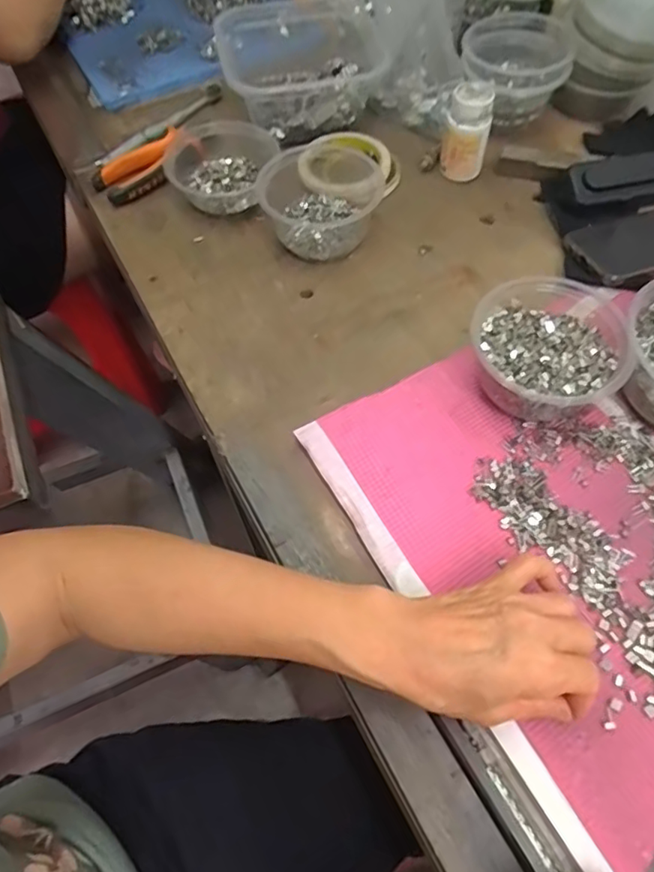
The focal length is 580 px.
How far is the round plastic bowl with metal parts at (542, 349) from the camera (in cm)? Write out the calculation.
Endpoints: (472, 348), (633, 349)
Physical span ≈ 12.6 cm
Span in pixels = √((633 − 472)² + (349 − 348)²) = 161 px
Distance from the camera = focal length × physical span ÷ span in pixels = 580 × 12.6 ÷ 161 = 45.4 cm
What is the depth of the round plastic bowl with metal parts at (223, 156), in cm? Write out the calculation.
Endpoints: (166, 152), (279, 151)
Physical span ≈ 11.6 cm
Span in pixels = √((279 − 166)² + (152 − 151)²) = 113 px
Distance from the camera = focal length × physical span ÷ span in pixels = 580 × 11.6 ÷ 113 = 59.5 cm
